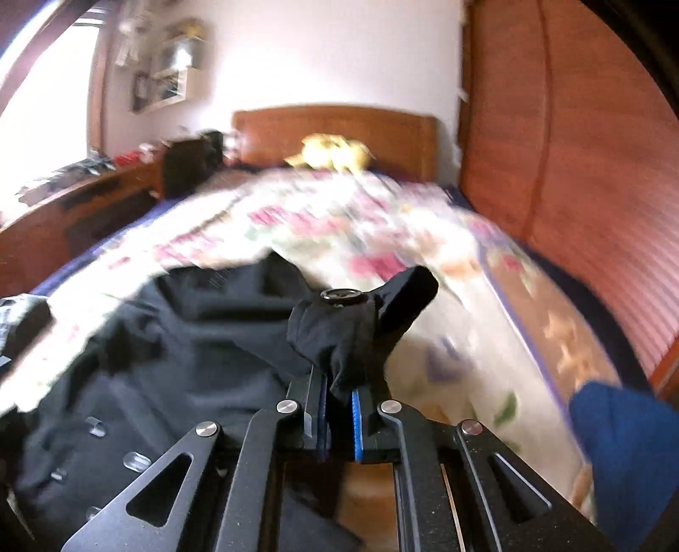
Tell which is farther away: the spot at (521, 171) or the coat near (170, 340).
A. the coat near (170, 340)
B. the spot at (521, 171)
B. the spot at (521, 171)

How far from the camera would you say the spot at (409, 115) is?
A. 1429 mm
B. 778 mm
C. 231 mm
D. 423 mm
A. 1429 mm

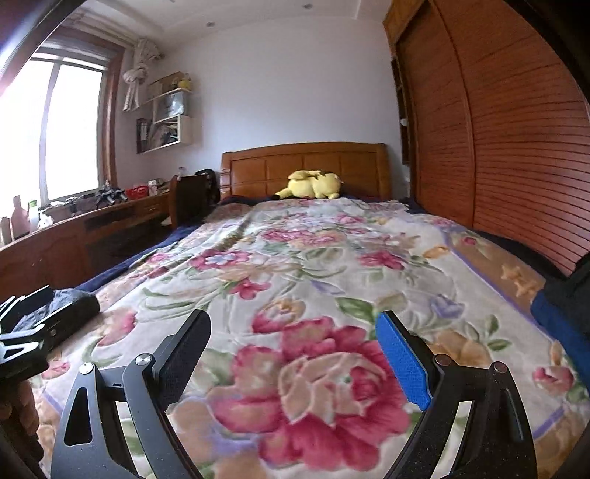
Tell which is farther away: the spot at (360, 302) or the wooden headboard near (306, 166).
A. the wooden headboard near (306, 166)
B. the spot at (360, 302)
A. the wooden headboard near (306, 166)

How far from the camera would you say the spot at (203, 171) is?
A. 571 mm
B. 847 mm
C. 1258 mm
D. 1867 mm
D. 1867 mm

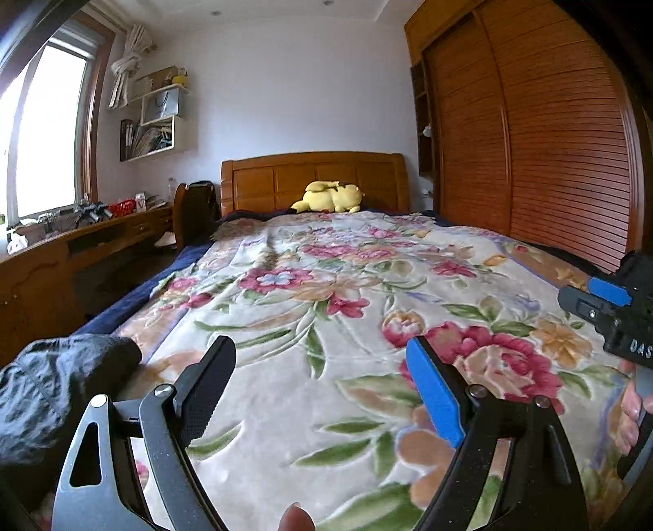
Tell which is farther away: the yellow plush toy near (333, 197) or the spot at (467, 358).
A. the spot at (467, 358)
B. the yellow plush toy near (333, 197)
B. the yellow plush toy near (333, 197)

How far from the camera would you say the bed near (286, 262) is?
A. 852 mm
B. 1614 mm
C. 3057 mm
D. 5788 mm
A. 852 mm

